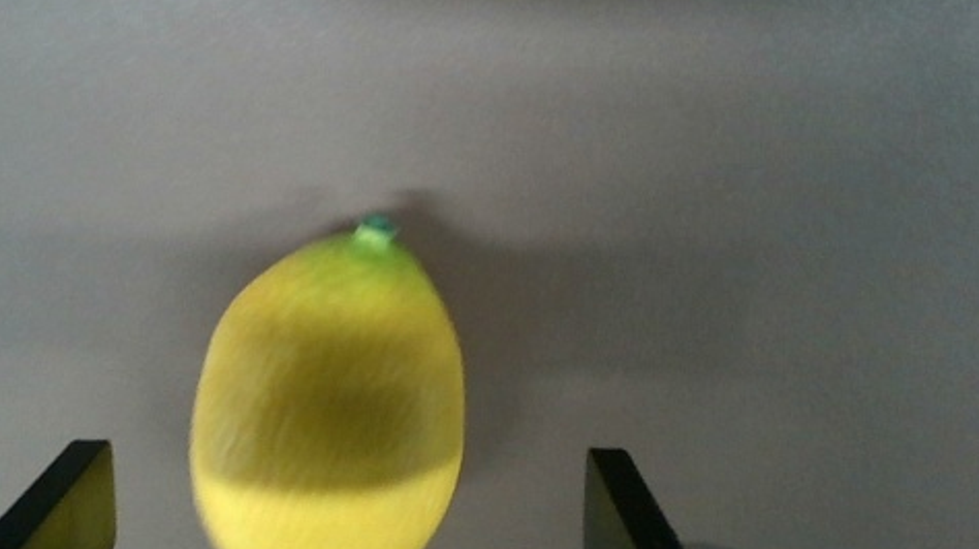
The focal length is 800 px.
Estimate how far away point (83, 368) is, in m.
0.226
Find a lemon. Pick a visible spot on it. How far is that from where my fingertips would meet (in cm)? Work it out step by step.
Where the fingertips would meet: at (350, 486), depth ~ 16.4 cm
Lemon: at (327, 411), depth ~ 16.1 cm
Ahead = object depth - fingertip depth = 16.1 - 16.4 = -0.3 cm
Right of the fingertips ~ -0.4 cm
Down from the fingertips ~ -1.6 cm
Distance = sqrt(ahead**2 + right**2 + down**2) = sqrt((-0.3)**2 + (-0.4)**2 + (-1.6)**2) = 1.7 cm
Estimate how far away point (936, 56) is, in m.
0.182
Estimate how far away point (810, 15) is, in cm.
18.1
